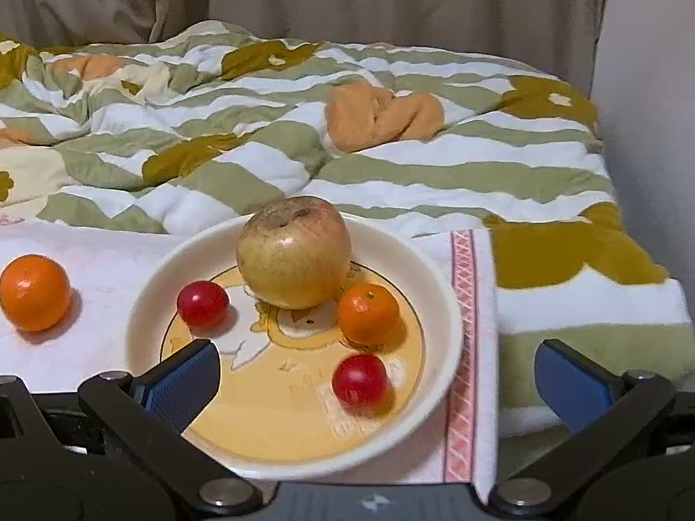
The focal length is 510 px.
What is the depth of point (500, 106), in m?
0.96
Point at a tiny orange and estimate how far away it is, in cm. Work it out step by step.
Location: (367, 311)
Endpoints: (336, 314), (399, 314)
Size in the image = 399 − 336 = 63 px
Actual size ≈ 3.7 cm
Depth = focal length × actual size ÷ size in the image = 510 × 3.7 ÷ 63 = 30.0 cm
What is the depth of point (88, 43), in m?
1.31
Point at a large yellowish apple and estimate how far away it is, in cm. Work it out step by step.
Location: (296, 243)
Endpoints: (236, 253), (350, 253)
Size in the image = 350 − 236 = 114 px
Actual size ≈ 6.8 cm
Depth = focal length × actual size ÷ size in the image = 510 × 6.8 ÷ 114 = 30.4 cm
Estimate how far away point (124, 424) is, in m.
0.07
